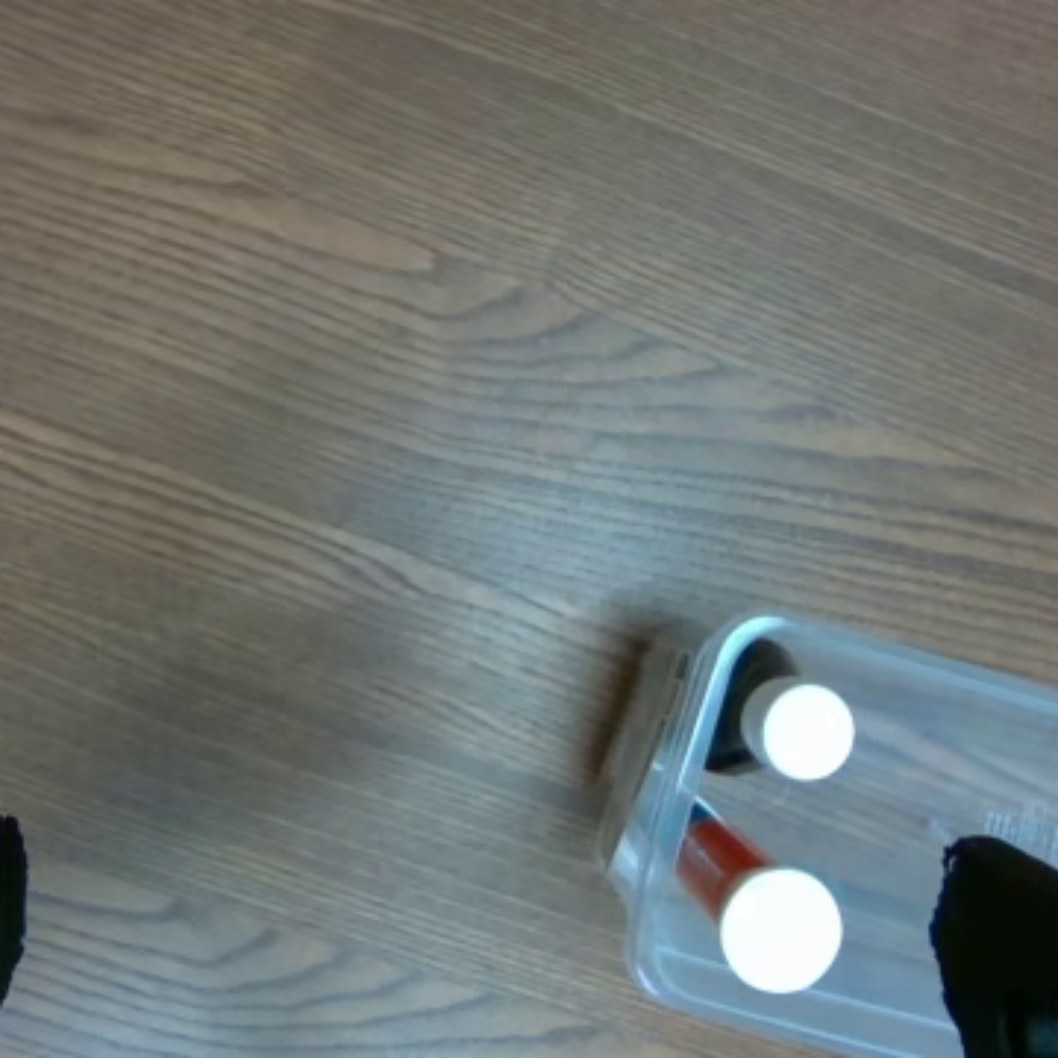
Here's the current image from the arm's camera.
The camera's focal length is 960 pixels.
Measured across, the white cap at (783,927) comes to 3.4 cm.
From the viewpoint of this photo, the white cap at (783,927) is 26.5 cm away.
